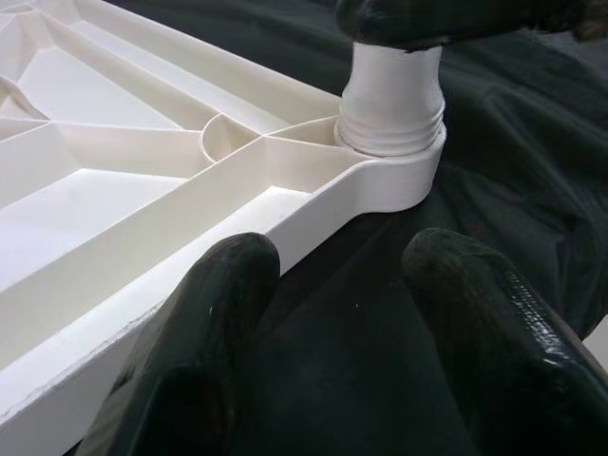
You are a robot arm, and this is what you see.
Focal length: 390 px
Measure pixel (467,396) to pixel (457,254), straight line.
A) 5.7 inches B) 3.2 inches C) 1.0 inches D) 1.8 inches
C)
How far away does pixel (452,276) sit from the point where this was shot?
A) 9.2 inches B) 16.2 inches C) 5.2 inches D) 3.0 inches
D)
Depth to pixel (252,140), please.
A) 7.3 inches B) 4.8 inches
A)
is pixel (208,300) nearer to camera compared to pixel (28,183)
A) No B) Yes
B)
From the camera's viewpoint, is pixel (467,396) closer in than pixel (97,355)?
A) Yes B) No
A)
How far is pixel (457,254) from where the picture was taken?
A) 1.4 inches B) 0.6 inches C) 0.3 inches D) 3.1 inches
D)
